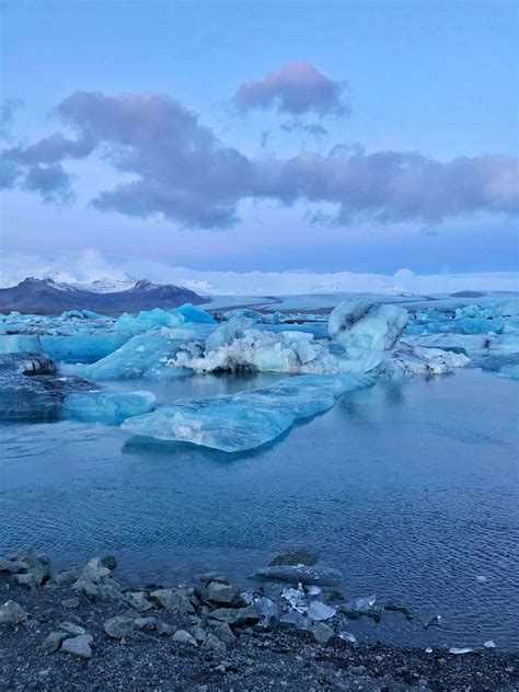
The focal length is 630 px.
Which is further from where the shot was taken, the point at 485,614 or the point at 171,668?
the point at 485,614

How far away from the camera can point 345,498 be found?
480 centimetres

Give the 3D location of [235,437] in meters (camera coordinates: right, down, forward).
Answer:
(-0.24, 0.92, 6.32)

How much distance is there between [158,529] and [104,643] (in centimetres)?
159

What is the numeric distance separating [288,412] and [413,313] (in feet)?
86.7

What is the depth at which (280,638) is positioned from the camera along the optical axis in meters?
2.79

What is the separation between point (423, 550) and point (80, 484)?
9.15 feet

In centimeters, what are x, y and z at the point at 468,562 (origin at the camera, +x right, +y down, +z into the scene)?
(121, 125, 363)

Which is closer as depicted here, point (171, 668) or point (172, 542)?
point (171, 668)

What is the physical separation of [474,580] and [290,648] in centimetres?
126

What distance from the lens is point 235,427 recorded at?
6.58 m

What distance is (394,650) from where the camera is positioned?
2719 millimetres

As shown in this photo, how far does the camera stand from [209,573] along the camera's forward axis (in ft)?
11.2

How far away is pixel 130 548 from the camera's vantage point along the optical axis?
12.7 ft

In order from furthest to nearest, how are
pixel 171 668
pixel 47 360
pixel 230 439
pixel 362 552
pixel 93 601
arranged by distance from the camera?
pixel 47 360 > pixel 230 439 > pixel 362 552 > pixel 93 601 > pixel 171 668

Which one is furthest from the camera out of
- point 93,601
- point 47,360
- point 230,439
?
point 47,360

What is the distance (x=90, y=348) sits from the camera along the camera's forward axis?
49.5ft

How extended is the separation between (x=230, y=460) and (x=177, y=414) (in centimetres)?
96

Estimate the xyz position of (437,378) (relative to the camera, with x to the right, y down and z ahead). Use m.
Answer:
(3.55, 0.64, 12.48)

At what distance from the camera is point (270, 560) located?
3.67 meters

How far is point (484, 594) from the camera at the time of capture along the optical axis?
128 inches

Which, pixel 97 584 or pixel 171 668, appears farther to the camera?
pixel 97 584

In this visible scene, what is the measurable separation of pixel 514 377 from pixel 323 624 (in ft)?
34.5
